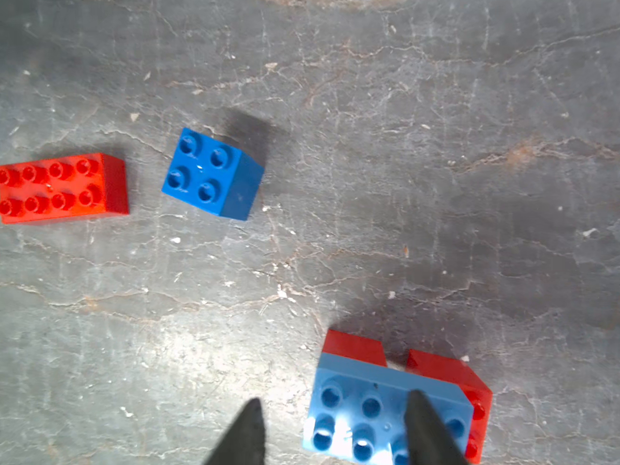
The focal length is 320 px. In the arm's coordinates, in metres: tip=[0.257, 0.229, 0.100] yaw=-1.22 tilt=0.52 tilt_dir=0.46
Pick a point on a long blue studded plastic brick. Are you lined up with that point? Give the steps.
Long blue studded plastic brick: pixel (359, 396)
Going straight down, the gripper lands at: (339, 384)
Error right in the picture ~ 0.008 m
Error up in the picture ~ -0.005 m
Picture right, in the arm's axes = (cos(yaw), sin(yaw)) = (cos(-1.22), sin(-1.22)) = (0.344, -0.939)
Picture up, in the arm's axes = (-sin(yaw), cos(yaw)) = (0.939, 0.344)
Move = error right * picture right + error up * picture up = 0.008 * (0.344, -0.939) + (-0.005) * (0.939, 0.344) = (-0.002, -0.009) m
New position = tip + move = (0.257, 0.229) + (-0.002, -0.009) = (0.255, 0.220) m
Length of the move = sqrt((-0.002)**2 + (-0.009)**2) = 0.009 m
Lined up (within 0.02 m)? 0.009 < 0.02, so yes
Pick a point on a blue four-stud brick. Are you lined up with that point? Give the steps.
Blue four-stud brick: pixel (215, 175)
Going straight down, the gripper lands at: (339, 384)
Error right in the picture ~ -0.062 m
Error up in the picture ~ 0.084 m
Picture right, in the arm's axes = (cos(yaw), sin(yaw)) = (cos(-1.22), sin(-1.22)) = (0.344, -0.939)
Picture up, in the arm's axes = (-sin(yaw), cos(yaw)) = (0.939, 0.344)
Move = error right * picture right + error up * picture up = -0.062 * (0.344, -0.939) + 0.084 * (0.939, 0.344) = (0.058, 0.087) m
New position = tip + move = (0.257, 0.229) + (0.058, 0.087) = (0.315, 0.316) m
Length of the move = sqrt(0.058**2 + 0.087**2) = 0.105 m
Lined up (within 0.02 m)? 0.105 >= 0.02, so no
